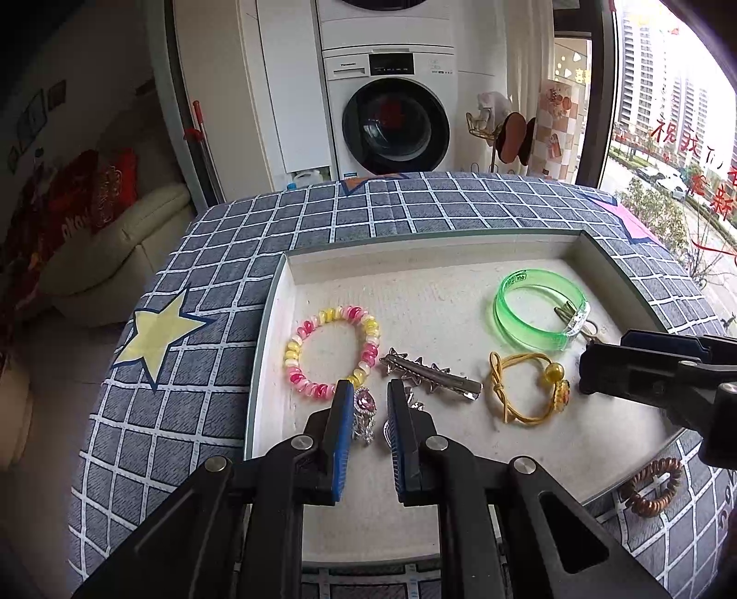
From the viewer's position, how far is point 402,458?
7.6cm

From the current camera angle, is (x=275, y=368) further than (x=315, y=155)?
No

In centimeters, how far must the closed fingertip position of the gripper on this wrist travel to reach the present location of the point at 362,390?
3.4

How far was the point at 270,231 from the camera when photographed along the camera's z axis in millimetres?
319

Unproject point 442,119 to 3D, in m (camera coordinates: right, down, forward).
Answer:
(0.287, -0.790, 0.923)

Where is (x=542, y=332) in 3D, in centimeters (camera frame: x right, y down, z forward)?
(11.1, 1.1, 16.1)

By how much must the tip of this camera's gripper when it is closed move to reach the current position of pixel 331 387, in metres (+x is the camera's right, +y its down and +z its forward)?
(-0.023, 0.008, 0.033)

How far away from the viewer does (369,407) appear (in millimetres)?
155

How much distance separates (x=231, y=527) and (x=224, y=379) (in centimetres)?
14.9

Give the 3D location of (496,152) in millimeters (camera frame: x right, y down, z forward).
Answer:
(572, -748, 1061)

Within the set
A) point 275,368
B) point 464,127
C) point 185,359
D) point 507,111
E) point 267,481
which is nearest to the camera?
point 267,481

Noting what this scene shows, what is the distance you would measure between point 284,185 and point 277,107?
1.314ft

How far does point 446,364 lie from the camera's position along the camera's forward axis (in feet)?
0.571

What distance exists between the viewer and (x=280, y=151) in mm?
1174

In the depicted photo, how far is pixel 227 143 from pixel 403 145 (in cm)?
73.7

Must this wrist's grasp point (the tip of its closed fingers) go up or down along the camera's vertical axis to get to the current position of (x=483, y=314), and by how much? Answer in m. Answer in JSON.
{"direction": "up", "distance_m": 0.035}

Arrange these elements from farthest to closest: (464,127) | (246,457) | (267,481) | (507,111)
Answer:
(464,127) → (507,111) → (246,457) → (267,481)

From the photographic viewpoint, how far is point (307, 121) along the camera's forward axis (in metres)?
1.082

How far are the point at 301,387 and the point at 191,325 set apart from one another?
0.447ft

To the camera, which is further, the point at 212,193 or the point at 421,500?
the point at 212,193

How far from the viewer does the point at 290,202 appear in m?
0.369

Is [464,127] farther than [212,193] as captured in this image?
Yes

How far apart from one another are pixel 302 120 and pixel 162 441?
137.4cm

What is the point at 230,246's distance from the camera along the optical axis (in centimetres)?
30.7

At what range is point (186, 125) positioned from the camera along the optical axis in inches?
29.28

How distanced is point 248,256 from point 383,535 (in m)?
0.284

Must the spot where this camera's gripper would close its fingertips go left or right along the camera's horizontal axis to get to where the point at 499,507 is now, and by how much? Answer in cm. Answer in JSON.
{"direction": "right", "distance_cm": 3.7}
